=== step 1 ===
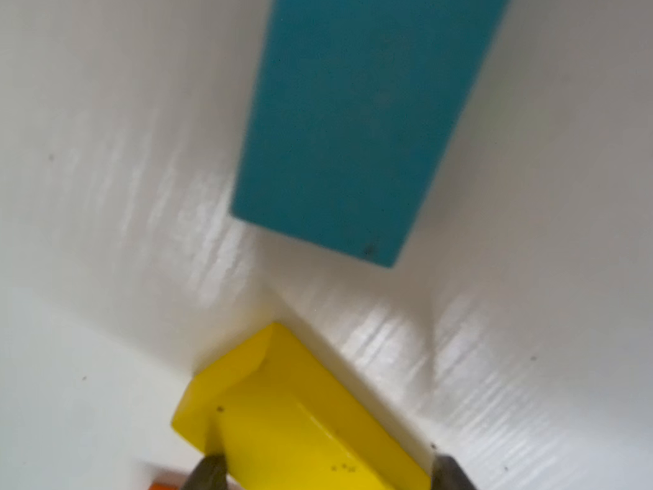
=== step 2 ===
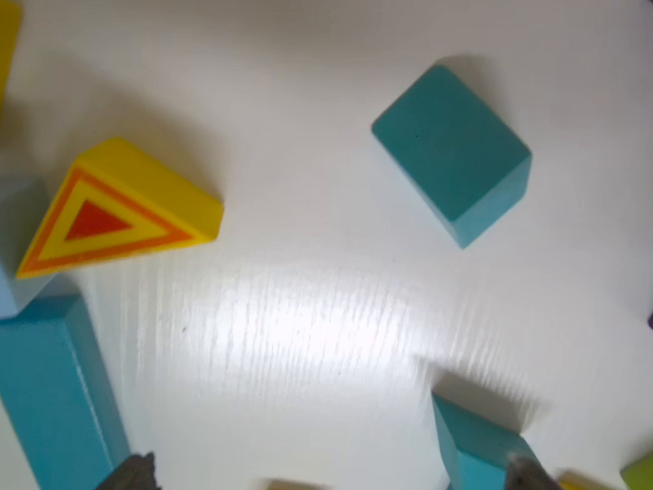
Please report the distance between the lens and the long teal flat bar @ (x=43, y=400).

145 millimetres.

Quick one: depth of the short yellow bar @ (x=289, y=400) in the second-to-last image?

87 millimetres.

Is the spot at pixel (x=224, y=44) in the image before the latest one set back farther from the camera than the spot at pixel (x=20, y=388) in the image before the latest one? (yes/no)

No.

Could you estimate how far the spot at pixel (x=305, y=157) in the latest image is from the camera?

139 millimetres.

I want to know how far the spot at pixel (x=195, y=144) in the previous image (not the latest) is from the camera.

77 millimetres.

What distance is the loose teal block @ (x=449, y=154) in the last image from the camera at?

121 millimetres.

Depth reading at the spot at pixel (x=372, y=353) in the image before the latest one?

95 millimetres.

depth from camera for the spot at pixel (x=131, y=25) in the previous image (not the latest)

68 millimetres.

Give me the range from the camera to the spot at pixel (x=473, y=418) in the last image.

189 millimetres.

